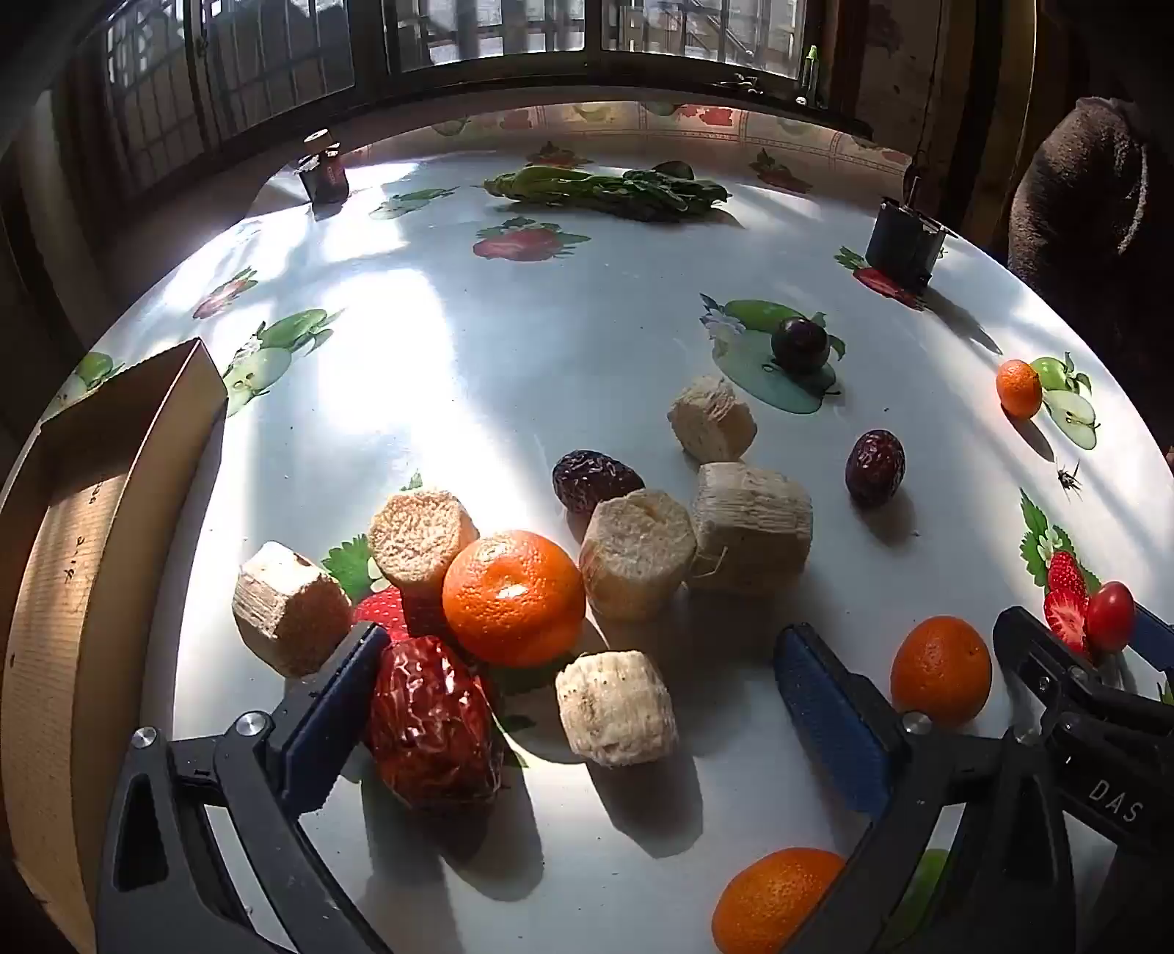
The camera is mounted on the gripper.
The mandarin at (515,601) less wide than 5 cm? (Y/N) Y.
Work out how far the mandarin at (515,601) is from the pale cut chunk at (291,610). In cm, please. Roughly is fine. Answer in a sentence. From the mandarin at (515,601) to the pale cut chunk at (291,610) it is 5 cm.
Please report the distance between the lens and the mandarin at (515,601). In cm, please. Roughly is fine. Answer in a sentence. The camera sees the mandarin at (515,601) at a depth of 9 cm.
